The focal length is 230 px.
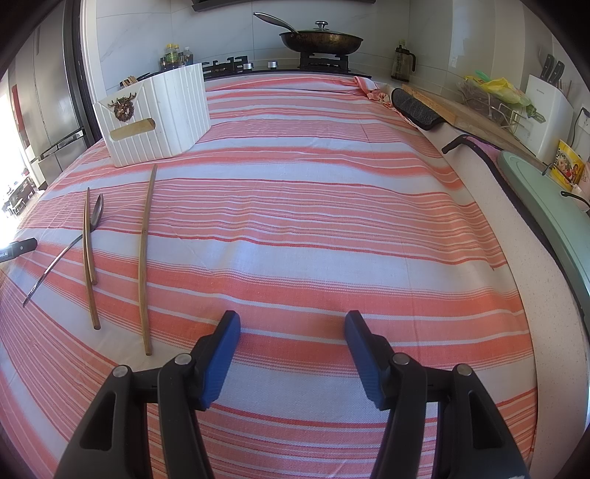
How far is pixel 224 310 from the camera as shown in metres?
0.126

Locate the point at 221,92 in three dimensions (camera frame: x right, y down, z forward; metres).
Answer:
(-0.197, -0.461, 0.501)

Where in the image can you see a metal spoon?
(96, 213)

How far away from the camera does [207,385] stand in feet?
0.213

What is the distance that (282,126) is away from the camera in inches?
11.81

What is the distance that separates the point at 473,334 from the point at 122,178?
407 millimetres

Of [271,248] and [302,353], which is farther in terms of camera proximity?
[271,248]

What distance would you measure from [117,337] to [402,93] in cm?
59.1

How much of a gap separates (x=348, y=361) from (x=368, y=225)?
0.103 meters

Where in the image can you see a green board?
(545,206)

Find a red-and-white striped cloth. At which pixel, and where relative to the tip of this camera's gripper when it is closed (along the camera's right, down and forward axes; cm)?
(313, 220), offset (1.6, -6.2, 4.1)

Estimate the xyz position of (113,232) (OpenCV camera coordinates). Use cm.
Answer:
(-17.4, -2.2, 17.1)

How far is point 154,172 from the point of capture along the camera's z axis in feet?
0.767

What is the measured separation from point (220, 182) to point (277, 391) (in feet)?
0.623

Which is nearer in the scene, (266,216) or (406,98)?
(266,216)

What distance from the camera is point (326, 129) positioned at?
289mm

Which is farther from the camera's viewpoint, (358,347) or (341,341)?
(341,341)

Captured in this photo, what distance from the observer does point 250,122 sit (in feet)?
1.051

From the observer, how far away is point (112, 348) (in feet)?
0.339

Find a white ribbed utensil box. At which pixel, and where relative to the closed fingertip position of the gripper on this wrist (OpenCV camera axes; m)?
(159,114), offset (-0.169, -0.215, 0.081)

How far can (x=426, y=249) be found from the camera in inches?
5.85

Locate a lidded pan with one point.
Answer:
(320, 38)
